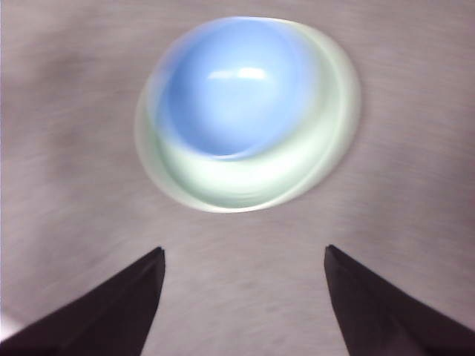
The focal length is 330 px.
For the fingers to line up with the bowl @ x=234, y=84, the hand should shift 1 cm left.
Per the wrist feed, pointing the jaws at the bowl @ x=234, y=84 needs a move up.
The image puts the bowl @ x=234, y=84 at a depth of 34 cm.
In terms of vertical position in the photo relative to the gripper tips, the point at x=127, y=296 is further down.
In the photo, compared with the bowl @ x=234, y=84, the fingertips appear lower.
